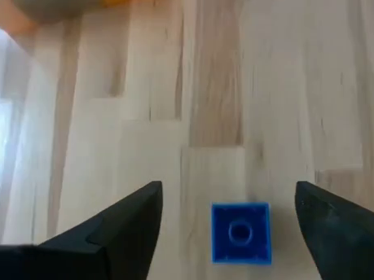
the small blue cube block at (240, 233) left/right from fingers ... 8 mm right
depth of the small blue cube block at (240, 233) ... 146 mm
Aim at the small blue cube block at (240, 233) image vertical direction ... down
